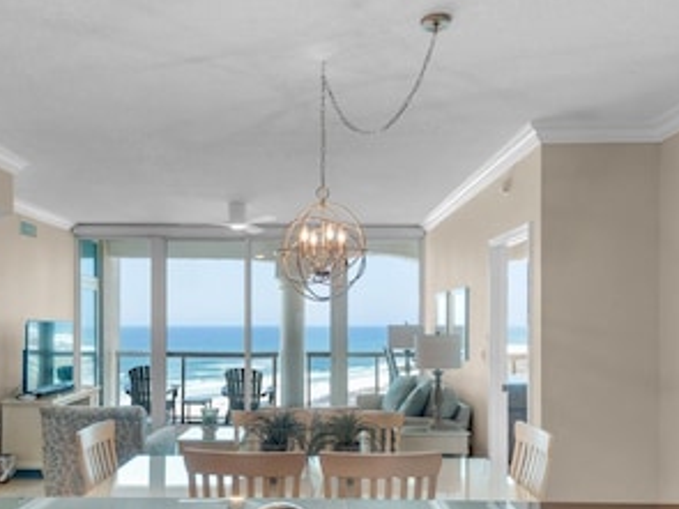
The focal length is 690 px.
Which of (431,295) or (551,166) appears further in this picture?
(431,295)

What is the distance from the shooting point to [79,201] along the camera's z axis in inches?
257

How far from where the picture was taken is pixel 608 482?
3.94 meters

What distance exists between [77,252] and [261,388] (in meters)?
2.76

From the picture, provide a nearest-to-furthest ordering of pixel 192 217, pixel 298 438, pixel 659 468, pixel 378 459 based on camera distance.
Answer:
pixel 378 459 → pixel 298 438 → pixel 659 468 → pixel 192 217

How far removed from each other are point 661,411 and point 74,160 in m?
4.18

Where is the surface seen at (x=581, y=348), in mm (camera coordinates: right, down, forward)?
(1398, 565, 4062)

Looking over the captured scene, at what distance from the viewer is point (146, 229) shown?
7994 mm

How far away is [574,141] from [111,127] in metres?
2.74

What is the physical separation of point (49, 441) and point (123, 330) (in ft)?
12.7

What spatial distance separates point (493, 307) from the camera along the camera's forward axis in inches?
212

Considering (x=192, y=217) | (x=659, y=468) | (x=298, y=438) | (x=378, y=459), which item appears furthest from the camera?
(x=192, y=217)

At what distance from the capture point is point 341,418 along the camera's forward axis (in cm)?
335

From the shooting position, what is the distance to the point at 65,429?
15.0 feet

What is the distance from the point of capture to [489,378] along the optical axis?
5.40 m

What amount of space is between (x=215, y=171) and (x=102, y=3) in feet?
9.11

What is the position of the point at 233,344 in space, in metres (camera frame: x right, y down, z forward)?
(-1.37, 1.16, 8.63)

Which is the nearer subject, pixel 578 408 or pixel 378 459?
pixel 378 459

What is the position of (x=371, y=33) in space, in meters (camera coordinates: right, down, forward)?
(0.12, -0.88, 2.93)

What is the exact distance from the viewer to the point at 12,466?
5.92 m

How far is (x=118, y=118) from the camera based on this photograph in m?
4.01

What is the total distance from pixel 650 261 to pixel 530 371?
3.02 ft

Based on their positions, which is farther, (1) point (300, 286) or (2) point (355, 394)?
(2) point (355, 394)
